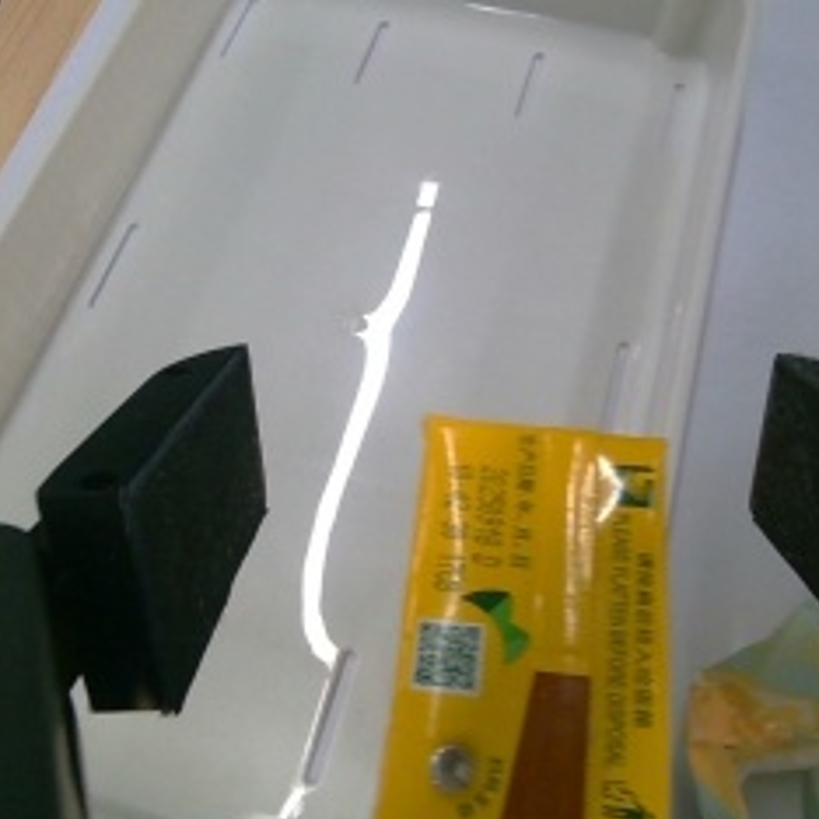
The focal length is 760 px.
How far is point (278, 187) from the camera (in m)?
0.270
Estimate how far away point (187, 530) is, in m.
0.084
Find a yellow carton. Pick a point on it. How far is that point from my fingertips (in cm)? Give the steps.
Where the fingertips would meet: at (492, 387), depth ~ 10.8 cm
Yellow carton: at (540, 614), depth ~ 11.1 cm
Forward = object depth - fingertip depth = 11.1 - 10.8 = 0.3 cm
Right of the fingertips ~ 0.7 cm
Down from the fingertips ~ 3.3 cm
Distance = sqrt(forward**2 + right**2 + down**2) = sqrt(0.3**2 + 0.7**2 + 3.3**2) = 3.4 cm
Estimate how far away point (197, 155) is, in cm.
27.4
